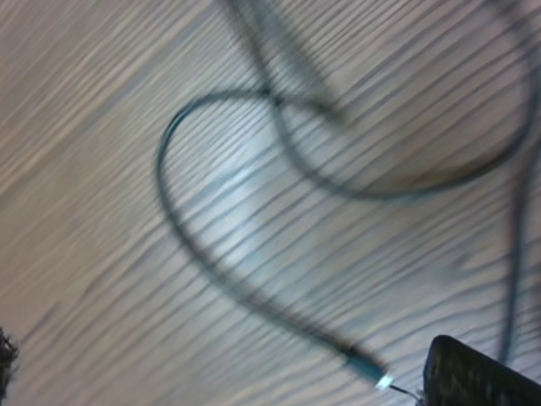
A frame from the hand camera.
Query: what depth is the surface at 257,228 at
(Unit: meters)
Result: 0.261 m
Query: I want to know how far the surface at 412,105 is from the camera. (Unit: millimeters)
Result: 238 mm
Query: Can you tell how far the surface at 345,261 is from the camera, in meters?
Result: 0.256 m
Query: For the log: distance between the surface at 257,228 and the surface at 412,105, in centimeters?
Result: 11.2 cm
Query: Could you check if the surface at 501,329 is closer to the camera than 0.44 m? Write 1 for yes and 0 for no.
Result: 1
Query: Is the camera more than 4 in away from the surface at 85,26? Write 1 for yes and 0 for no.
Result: 1
